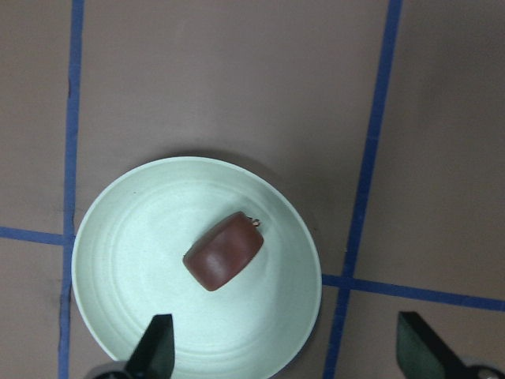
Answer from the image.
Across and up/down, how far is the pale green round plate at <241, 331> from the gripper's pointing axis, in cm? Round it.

Left by 2 cm / down by 8 cm.

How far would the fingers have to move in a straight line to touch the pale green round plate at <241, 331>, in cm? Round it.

16 cm.

